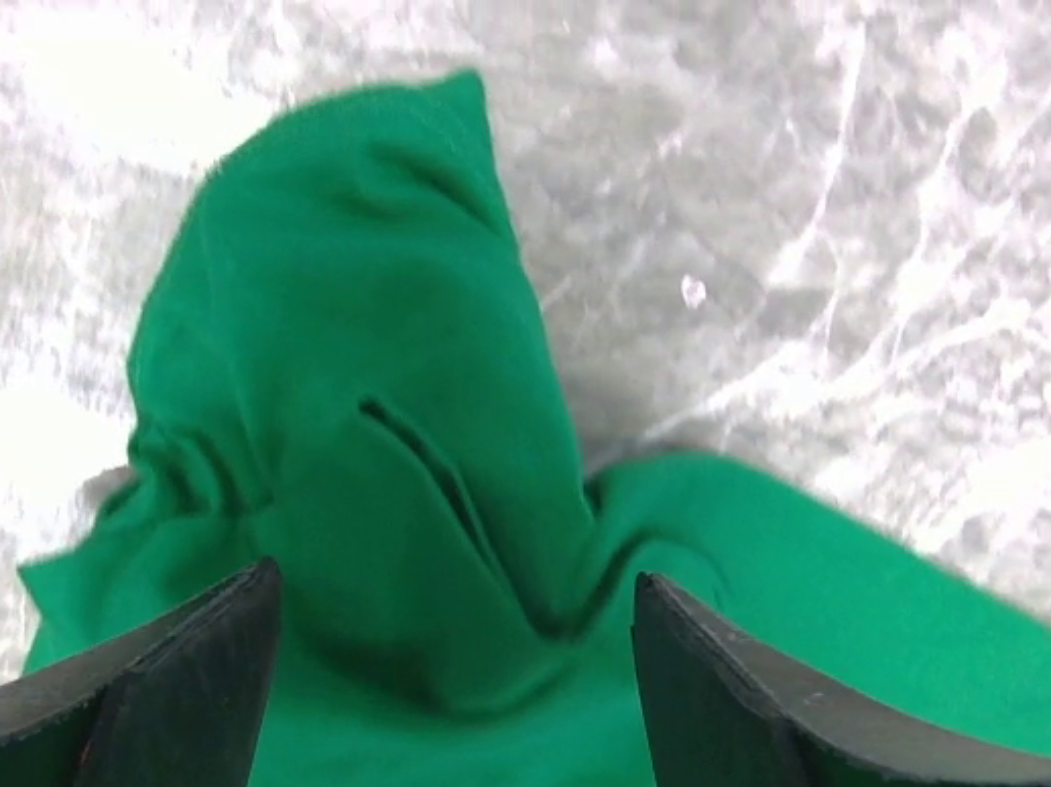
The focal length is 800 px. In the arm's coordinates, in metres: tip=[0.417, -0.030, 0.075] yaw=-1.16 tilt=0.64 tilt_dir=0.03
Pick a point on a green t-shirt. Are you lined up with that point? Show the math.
Green t-shirt: at (389, 407)
Where the gripper would land if lowered straight down: (443, 565)
Gap right in the image: about -0.010 m
Gap up in the image: about 0.030 m
Image right, in the arm's axes = (cos(yaw), sin(yaw)) = (cos(-1.16), sin(-1.16)) = (0.399, -0.917)
Image up, in the arm's axes = (-sin(yaw), cos(yaw)) = (0.917, 0.399)
Move = gap right * image right + gap up * image up = -0.010 * (0.399, -0.917) + 0.030 * (0.917, 0.399) = (0.024, 0.021) m
Target = tip + move = (0.417, -0.030) + (0.024, 0.021) = (0.441, -0.009) m
Length of the move = sqrt(0.024^2 + 0.021^2) = 0.032 m
Lined up (within 0.02 m)? 0.032 >= 0.02, so no
